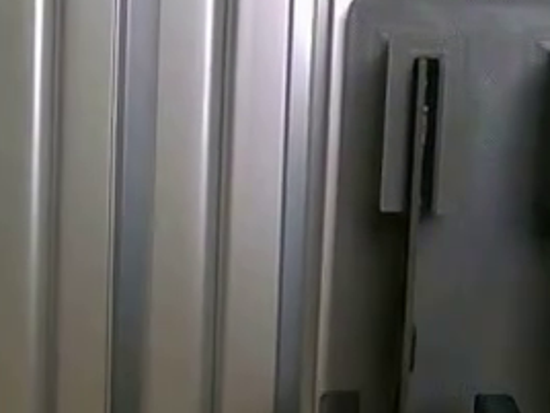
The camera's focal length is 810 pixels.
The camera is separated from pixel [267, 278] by 193 millimeters.
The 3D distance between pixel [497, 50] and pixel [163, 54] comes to 77 millimeters.
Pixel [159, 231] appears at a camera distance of 195 millimeters.
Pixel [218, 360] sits 196 millimeters from the camera.
